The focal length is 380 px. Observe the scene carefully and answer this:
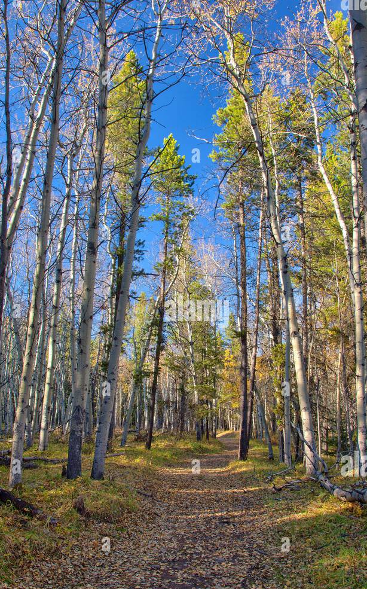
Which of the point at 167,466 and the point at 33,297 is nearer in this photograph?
the point at 33,297

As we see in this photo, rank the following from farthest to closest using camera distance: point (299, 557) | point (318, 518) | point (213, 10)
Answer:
point (213, 10) > point (318, 518) > point (299, 557)

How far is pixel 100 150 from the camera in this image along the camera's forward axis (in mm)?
8836

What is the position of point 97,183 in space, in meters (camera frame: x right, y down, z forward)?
(-1.84, -2.33, 8.69)

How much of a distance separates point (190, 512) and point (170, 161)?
16546mm

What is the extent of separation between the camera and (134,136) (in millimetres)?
17095

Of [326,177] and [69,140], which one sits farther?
[69,140]

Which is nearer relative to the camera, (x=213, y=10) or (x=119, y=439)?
(x=213, y=10)

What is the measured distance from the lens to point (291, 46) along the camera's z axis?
10.5 m

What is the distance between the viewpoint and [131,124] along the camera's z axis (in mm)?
16610

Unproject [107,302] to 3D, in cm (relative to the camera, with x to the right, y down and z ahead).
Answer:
(-355, 46, 1835)

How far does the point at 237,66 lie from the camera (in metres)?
10.9

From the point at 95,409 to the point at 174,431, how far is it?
980 cm

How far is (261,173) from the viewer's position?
14.9 metres

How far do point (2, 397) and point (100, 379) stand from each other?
716 centimetres

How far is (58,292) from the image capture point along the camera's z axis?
1172 centimetres

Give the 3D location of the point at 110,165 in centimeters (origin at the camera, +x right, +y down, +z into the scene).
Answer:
(-283, -495, 1583)

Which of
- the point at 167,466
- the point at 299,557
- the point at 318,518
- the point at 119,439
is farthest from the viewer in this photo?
the point at 119,439

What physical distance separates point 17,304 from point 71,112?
1629 cm

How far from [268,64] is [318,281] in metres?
7.85

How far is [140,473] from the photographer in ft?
37.1

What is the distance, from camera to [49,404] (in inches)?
538

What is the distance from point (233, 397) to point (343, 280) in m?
14.6
